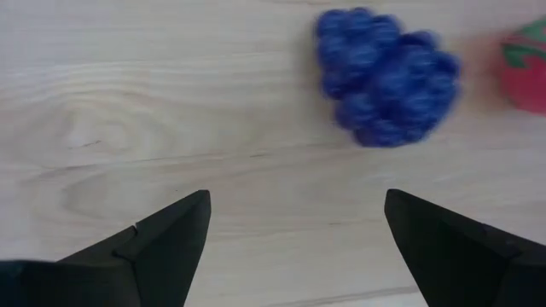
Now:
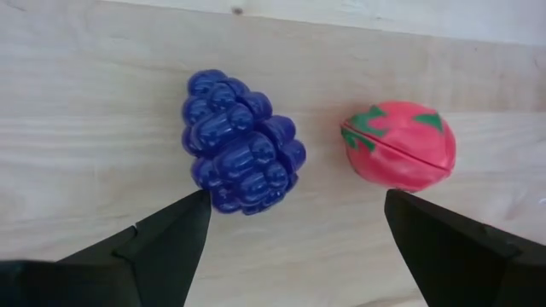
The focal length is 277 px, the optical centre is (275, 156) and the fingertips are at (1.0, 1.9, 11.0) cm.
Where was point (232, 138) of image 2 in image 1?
[381, 62]
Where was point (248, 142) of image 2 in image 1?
[402, 60]
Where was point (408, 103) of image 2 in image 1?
out of view
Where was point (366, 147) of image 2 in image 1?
[540, 62]
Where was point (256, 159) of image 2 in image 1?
[414, 75]
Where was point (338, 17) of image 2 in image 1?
out of view
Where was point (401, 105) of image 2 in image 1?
out of view
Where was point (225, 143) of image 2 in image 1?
[374, 70]
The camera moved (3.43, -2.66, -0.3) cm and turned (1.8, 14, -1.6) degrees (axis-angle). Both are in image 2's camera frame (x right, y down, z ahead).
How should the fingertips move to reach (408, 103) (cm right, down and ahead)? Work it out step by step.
Same point in image 1: out of view, so can't triangulate
Estimated depth ≈ 14.3 cm
Right of the camera = (x − centre x) × depth ÷ focal length = (408 − 275) × 14.3 ÷ 277 = 6.9 cm
Down from the camera = (y − centre y) × depth ÷ focal length = (103 − 156) × 14.3 ÷ 277 = -2.7 cm
From the fingertips = (right, down, depth) − fingertips = (6.9, -2.7, 14.3) − (1.0, 1.9, 11.0) = (5.9, -4.6, 3.3) cm
Between the fingers? no
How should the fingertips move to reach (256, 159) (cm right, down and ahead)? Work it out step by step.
Same point in image 1: (414, 75)
Lens distortion: small
Corrected for the turn = (414, 75) rotated by (-1.8, -14, 1.6) degrees = (338, 93)
Disparity in x = 338 − 256 = 82 px
Pixels from centre = 338 − 275 = 63 px
Depth = (focal length × move right − pixels from centre × move ahead) ÷ disparity = (277 × 3.43 − 63 × (-0.3)) ÷ 82 = (950.11 − (-18.9)) ÷ 82 = 969.01 ÷ 82 = 11.8 cm
Right of the camera = (x − centre x) × depth ÷ focal length = (256 − 275) × 11.8 ÷ 277 = -0.8 cm
Down from the camera = (y − centre y) × depth ÷ focal length = (159 − 156) × 11.8 ÷ 277 = 0.1 cm
From the fingertips = (right, down, depth) − fingertips = (-0.8, 0.1, 11.8) − (1.0, 1.9, 11.0) = (-1.8, -1.8, 0.8) cm
Between the fingers? maybe
